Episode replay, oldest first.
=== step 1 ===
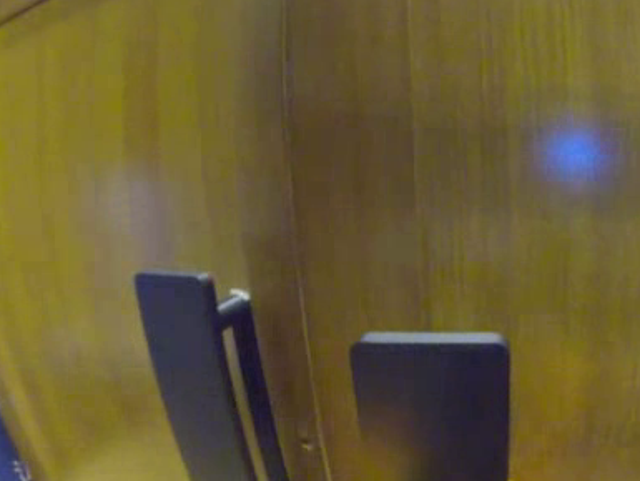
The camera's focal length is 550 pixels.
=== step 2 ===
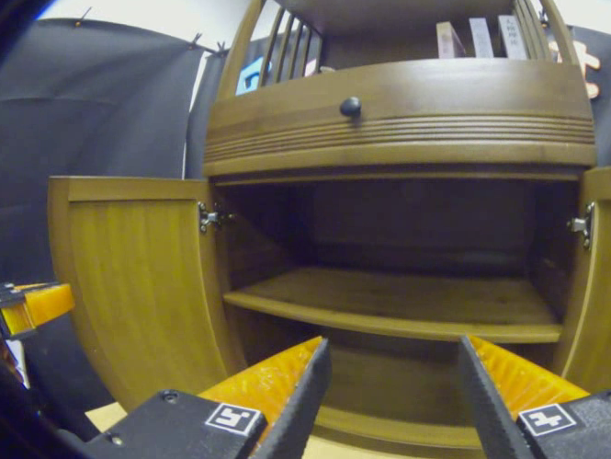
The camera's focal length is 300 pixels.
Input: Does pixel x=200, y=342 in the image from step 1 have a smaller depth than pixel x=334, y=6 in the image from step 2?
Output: Yes.
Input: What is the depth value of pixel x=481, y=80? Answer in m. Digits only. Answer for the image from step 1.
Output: 0.134
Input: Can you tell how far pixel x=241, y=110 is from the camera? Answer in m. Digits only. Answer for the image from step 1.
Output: 0.165
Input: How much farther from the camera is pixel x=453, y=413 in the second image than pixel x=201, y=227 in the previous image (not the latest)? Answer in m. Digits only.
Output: 0.239
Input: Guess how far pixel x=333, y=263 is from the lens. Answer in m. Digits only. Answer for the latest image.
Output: 0.672
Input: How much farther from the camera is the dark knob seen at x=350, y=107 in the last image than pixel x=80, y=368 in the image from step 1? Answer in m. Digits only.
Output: 0.071
